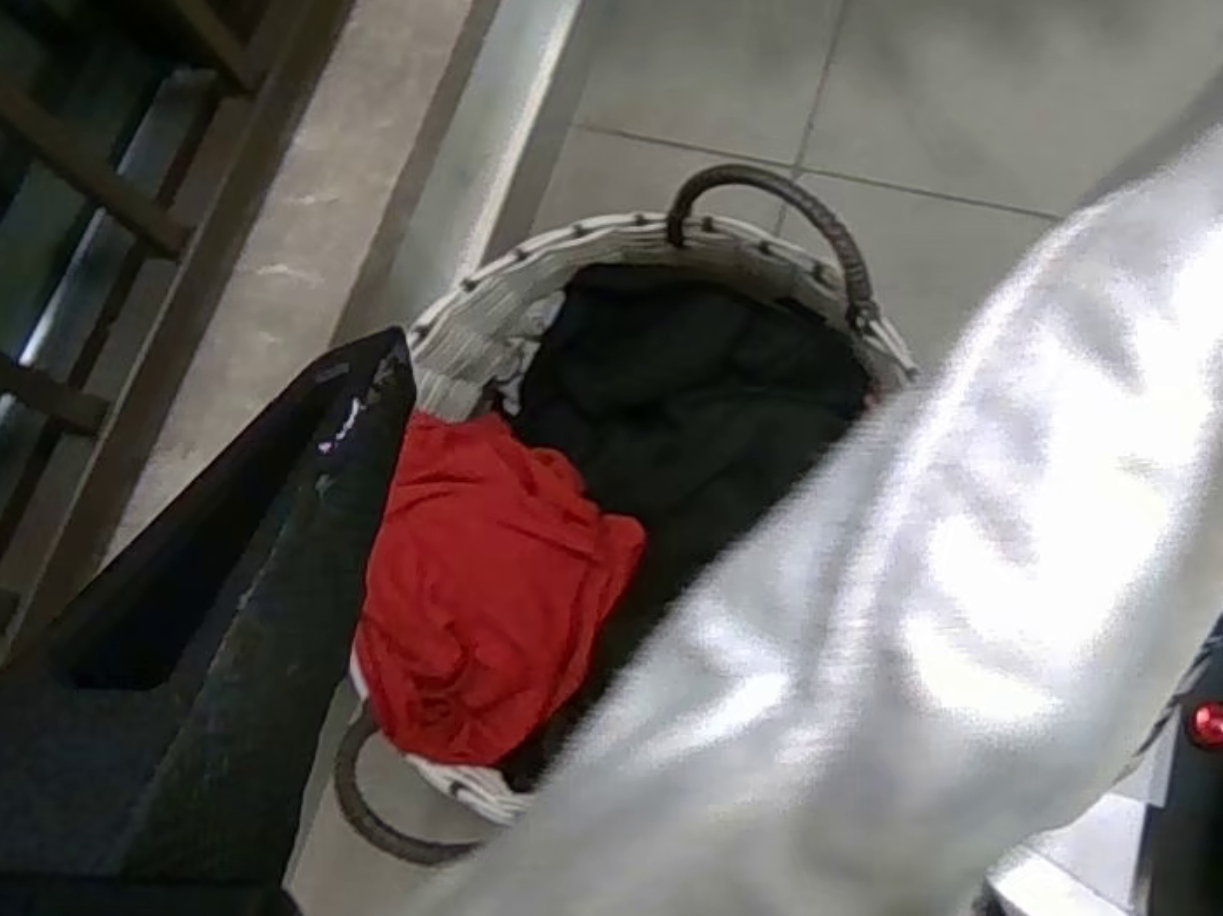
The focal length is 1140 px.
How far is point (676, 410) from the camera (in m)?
0.709
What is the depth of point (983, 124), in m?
1.089
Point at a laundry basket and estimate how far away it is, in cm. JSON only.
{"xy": [594, 253], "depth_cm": 73.4}
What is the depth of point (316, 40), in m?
0.842
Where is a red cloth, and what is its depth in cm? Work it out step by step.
Location: (490, 592)
Endpoints: (402, 753), (546, 447)
Apparent size = sqrt((546 - 402)**2 + (753 - 447)**2) = 338 px
Real size ~ 19.4 cm
Distance from the camera = focal length * real size / apparent size = 1140 * 19.4 / 338 = 65.4 cm
